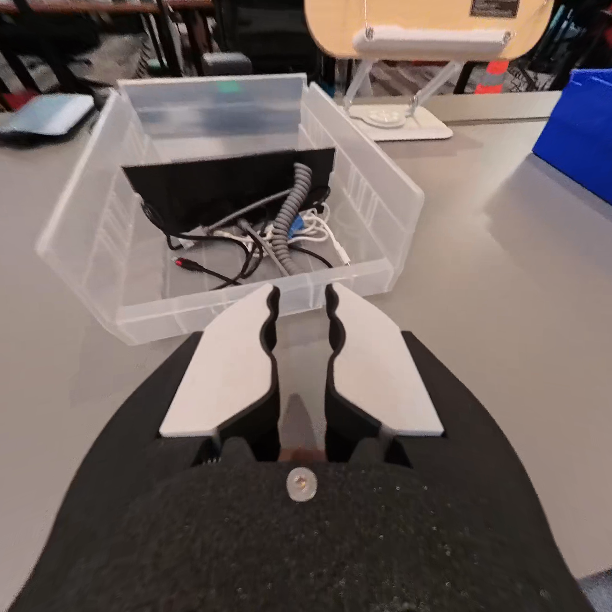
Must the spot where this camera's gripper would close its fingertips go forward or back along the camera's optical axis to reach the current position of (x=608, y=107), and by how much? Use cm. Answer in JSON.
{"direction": "forward", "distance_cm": 18.5}

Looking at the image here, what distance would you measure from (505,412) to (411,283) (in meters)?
0.127

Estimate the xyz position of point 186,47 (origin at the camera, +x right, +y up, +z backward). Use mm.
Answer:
(-1171, 2545, -2526)

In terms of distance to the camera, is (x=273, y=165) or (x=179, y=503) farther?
(x=273, y=165)

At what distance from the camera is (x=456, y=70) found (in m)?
0.402

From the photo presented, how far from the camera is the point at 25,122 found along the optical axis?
1.324 feet

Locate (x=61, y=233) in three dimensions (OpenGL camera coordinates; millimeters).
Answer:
(-127, 37, -133)

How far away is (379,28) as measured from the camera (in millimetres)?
318

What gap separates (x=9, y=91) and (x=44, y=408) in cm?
309.6

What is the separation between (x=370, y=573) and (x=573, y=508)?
202 millimetres

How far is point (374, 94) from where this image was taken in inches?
105.79

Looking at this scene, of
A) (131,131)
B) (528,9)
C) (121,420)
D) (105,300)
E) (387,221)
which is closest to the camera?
(121,420)

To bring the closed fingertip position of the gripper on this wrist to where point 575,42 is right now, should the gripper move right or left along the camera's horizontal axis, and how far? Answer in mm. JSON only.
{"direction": "right", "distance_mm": 2199}

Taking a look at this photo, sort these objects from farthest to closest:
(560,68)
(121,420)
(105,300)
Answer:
(560,68), (105,300), (121,420)

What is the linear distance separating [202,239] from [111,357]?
130 mm

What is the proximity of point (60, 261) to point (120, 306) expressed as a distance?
0.051 m

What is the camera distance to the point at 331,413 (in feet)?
0.247

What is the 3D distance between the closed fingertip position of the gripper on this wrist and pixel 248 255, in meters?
0.125

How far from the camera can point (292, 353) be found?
0.677 feet

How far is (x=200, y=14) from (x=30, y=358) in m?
2.463

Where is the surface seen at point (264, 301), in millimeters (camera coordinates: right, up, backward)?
(-18, 2, -110)

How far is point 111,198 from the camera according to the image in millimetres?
194

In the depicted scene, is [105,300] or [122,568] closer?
[122,568]

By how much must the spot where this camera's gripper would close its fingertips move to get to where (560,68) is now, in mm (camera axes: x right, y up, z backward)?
(2338, 2169, -2211)

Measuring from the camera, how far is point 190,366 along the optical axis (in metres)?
0.079

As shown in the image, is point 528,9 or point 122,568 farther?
point 528,9

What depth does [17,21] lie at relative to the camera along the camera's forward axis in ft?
5.067
